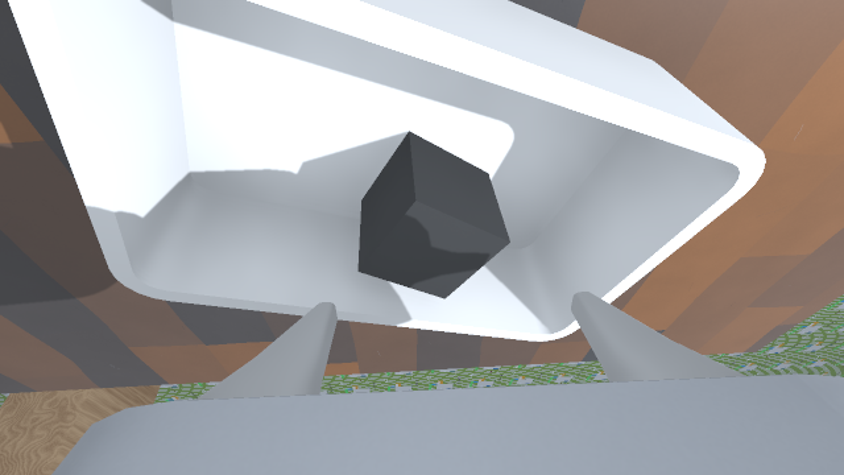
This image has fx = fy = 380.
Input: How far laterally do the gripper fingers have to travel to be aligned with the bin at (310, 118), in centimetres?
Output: left: 4.7 centimetres
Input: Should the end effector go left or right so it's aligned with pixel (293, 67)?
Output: left
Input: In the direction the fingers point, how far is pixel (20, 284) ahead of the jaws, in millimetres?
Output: 68 millimetres
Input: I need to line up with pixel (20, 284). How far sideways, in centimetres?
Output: left: 20.7 centimetres
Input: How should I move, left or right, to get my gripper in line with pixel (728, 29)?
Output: right
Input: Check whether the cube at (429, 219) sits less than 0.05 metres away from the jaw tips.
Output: yes
